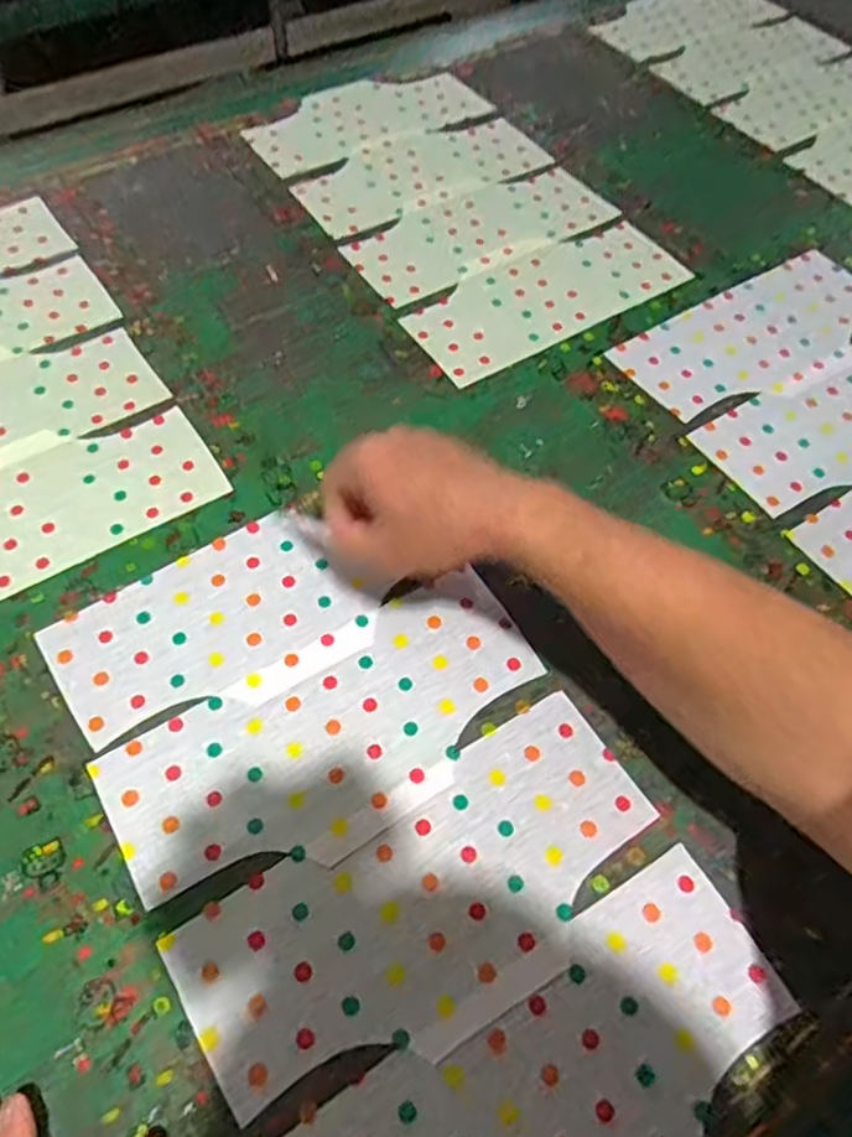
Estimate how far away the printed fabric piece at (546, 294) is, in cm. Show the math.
Edges: (427, 354), (657, 245)
True size ≈ 24.6 cm
Size in pixels = √((657 - 427)² + (354 - 245)²) = 255 px
Focal length ≈ 750 px
Distance = focal length × true size / size in pixels = 750 × 24.6 / 255 = 72.4 cm
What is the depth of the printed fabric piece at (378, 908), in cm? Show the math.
Edges: (200, 1048), (632, 778)
True size ≈ 29.3 cm
Size in pixels = √((632 - 200)² + (1048 - 778)²) = 509 px
Distance = focal length × true size / size in pixels = 750 × 29.3 / 509 = 43.2 cm
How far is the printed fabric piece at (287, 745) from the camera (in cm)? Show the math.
Edges: (124, 864), (533, 649)
True size ≈ 29.7 cm
Size in pixels = √((533 - 124)² + (864 - 649)²) = 462 px
Distance = focal length × true size / size in pixels = 750 × 29.7 / 462 = 48.2 cm
